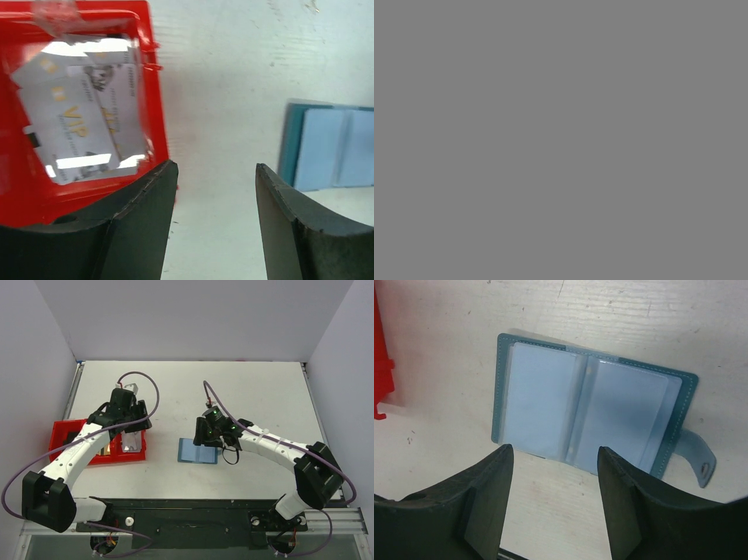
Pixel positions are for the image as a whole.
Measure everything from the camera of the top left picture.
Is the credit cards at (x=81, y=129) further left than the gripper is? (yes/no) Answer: Yes.
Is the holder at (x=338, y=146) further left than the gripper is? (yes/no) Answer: No.
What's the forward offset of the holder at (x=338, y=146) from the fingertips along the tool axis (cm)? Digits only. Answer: 12.1
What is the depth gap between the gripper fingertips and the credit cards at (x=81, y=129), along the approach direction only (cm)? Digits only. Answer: 7.2
